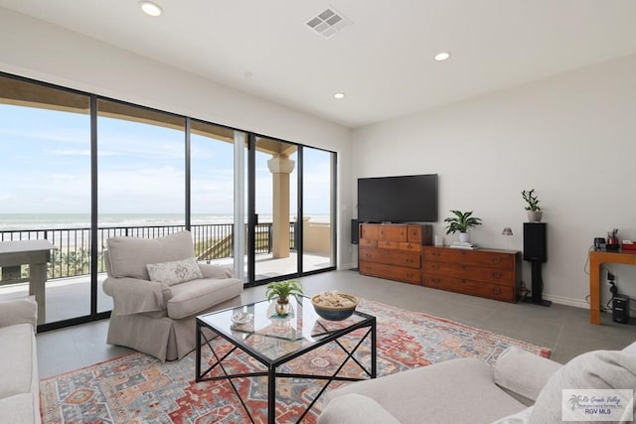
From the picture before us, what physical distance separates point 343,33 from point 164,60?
199 cm

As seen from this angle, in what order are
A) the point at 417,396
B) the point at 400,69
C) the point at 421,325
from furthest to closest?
1. the point at 400,69
2. the point at 421,325
3. the point at 417,396

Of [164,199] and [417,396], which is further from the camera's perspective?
[164,199]

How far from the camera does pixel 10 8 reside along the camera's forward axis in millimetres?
2438

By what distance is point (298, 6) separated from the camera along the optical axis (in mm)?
2404

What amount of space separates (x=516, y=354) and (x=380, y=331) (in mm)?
1560

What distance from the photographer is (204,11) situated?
8.08 ft

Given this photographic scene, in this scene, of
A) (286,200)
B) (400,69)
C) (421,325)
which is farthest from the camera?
(286,200)

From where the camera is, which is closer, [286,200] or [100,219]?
[100,219]

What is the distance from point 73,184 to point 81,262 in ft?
2.91

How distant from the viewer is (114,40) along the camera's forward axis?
9.39 feet

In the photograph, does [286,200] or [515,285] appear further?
[286,200]

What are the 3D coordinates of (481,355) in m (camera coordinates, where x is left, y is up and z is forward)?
(-1.26, -1.11, 2.26)

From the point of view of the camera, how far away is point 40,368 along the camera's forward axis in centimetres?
206

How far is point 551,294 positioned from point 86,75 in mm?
5640

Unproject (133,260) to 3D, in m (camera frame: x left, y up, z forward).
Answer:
(1.56, -0.41, 2.49)

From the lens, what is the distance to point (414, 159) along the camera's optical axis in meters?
4.91

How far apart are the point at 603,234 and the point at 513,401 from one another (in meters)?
3.31

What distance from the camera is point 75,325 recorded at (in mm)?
2840

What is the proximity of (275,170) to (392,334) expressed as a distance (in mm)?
3061

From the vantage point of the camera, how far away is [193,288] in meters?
2.43

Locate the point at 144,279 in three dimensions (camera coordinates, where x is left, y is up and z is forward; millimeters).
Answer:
(1481, -577, 2514)

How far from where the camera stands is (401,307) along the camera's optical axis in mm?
3414
